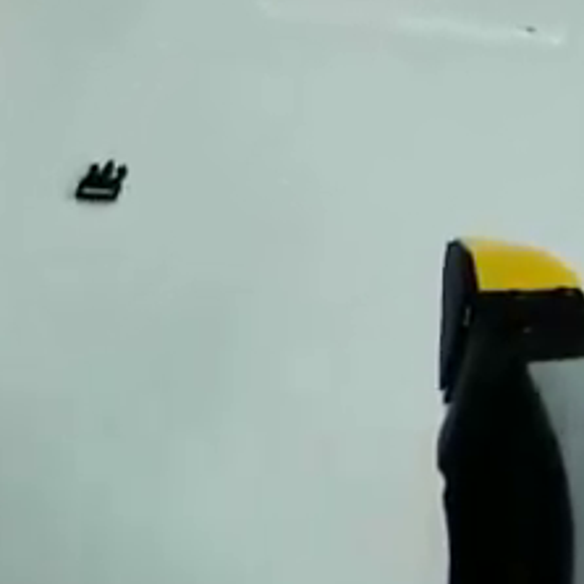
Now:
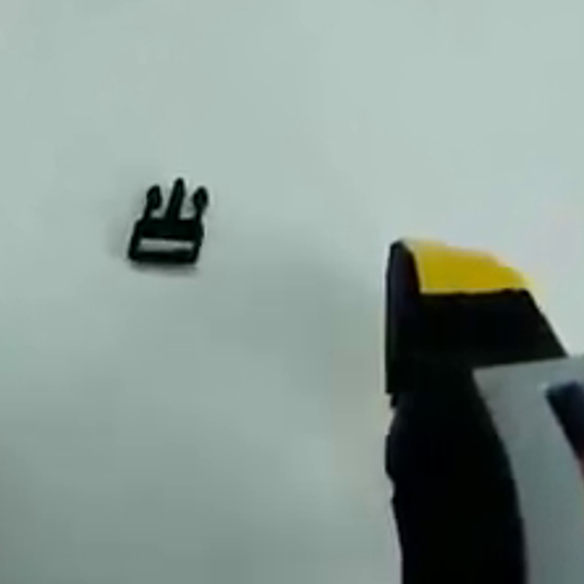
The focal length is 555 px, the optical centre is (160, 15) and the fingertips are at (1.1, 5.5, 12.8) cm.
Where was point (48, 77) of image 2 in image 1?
[44, 122]
